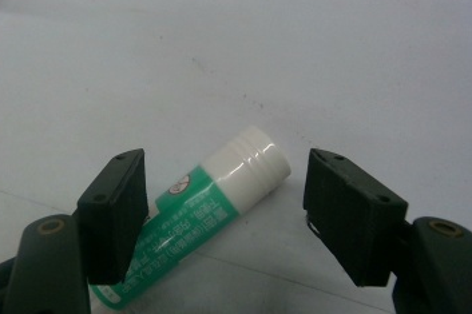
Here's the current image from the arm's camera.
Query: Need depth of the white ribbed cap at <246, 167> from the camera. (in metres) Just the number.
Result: 0.104
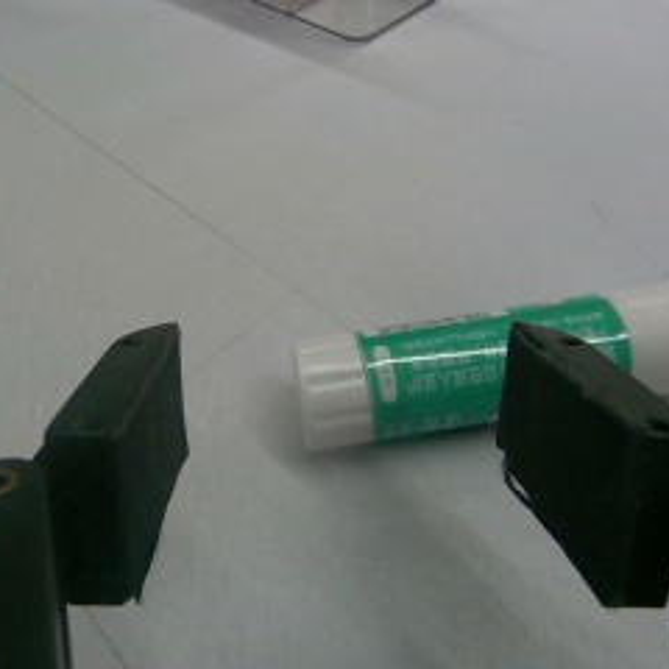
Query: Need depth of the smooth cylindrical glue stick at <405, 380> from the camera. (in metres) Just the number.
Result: 0.129
